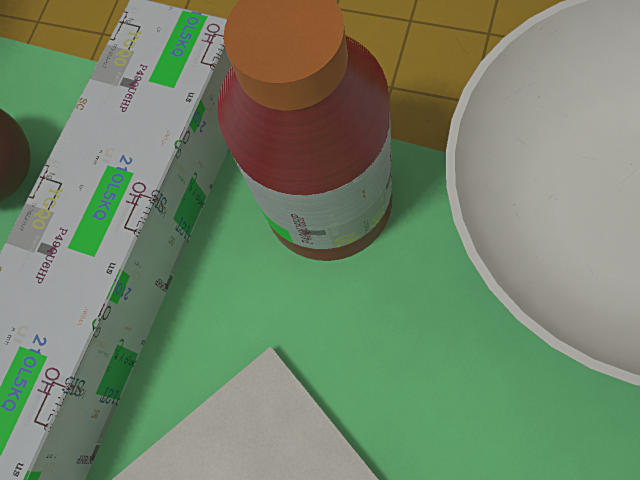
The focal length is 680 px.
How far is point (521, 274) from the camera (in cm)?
23.7
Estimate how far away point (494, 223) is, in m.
0.243
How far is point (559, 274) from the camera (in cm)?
24.6
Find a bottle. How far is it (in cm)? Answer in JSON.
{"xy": [308, 125], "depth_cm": 17.9}
